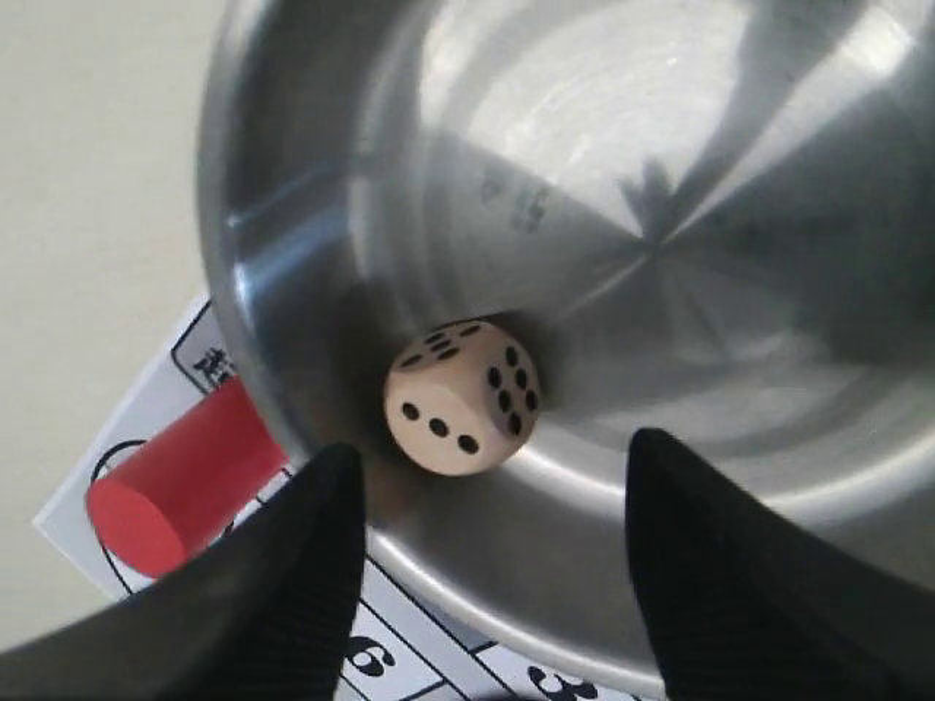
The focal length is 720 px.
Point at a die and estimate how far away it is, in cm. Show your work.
Pixel: (462, 395)
Edges: (390, 430), (535, 368)
Apparent span = √((535 − 390)² + (430 − 368)²) = 158 px
Physical span ≈ 3.9 cm
Depth = focal length × physical span ÷ apparent span = 720 × 3.9 ÷ 158 = 17.8 cm
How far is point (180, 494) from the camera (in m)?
0.19
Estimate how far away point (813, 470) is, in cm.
16.7
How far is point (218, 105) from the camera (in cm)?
14.0
